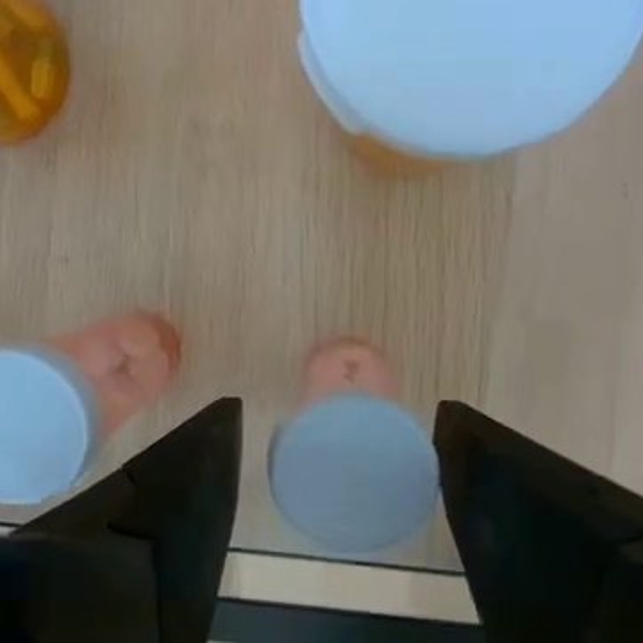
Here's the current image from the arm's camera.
As far as I can tell, the small pinkish bottle near (350, 468) is 0.081 metres from the camera.
